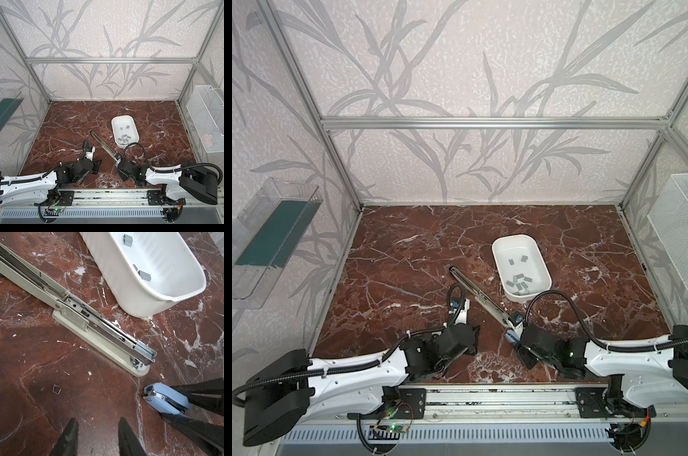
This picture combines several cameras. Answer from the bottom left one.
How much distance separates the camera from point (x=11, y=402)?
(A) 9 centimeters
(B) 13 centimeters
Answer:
(B)
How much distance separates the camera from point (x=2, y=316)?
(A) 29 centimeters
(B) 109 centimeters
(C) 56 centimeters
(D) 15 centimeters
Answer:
(D)
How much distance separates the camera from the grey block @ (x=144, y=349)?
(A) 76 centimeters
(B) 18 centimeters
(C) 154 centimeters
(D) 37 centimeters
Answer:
(B)
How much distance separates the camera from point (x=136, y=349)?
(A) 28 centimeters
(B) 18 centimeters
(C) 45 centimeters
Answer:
(B)
